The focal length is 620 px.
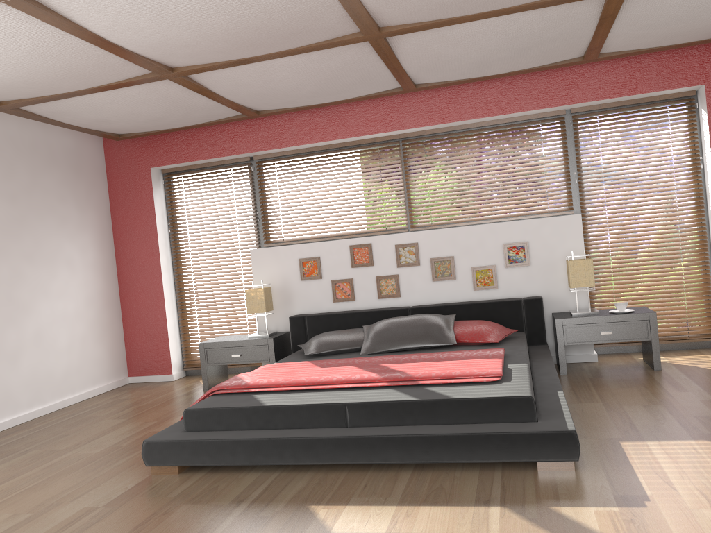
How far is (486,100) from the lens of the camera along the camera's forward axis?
5207 millimetres

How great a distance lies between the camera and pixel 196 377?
20.1 ft

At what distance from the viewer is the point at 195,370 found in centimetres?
623

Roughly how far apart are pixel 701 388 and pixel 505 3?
264cm

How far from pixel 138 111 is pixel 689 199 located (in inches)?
175

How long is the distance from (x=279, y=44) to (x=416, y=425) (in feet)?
7.67

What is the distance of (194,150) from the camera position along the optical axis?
5899mm

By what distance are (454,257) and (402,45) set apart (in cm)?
191

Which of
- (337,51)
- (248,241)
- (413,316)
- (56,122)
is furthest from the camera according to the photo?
(248,241)

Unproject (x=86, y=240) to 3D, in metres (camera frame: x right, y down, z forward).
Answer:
(-2.52, -0.24, 5.77)

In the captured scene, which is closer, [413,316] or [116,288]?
[413,316]

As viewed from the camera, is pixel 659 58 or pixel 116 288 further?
pixel 116 288

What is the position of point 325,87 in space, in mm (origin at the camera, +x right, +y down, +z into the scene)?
(-221, -1340, 4616)

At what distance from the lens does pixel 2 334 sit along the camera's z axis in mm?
4736

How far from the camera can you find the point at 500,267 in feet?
16.9

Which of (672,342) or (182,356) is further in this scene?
(182,356)

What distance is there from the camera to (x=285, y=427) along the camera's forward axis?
3.20 metres

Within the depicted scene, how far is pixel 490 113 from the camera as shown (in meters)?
5.20

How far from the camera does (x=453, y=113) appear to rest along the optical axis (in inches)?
208

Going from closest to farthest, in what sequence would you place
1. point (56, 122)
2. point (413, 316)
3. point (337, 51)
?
point (337, 51)
point (413, 316)
point (56, 122)

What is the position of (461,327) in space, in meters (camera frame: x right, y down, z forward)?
(0.79, 0.46, 4.62)

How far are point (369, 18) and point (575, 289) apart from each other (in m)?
2.63

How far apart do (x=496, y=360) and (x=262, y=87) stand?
2537 mm
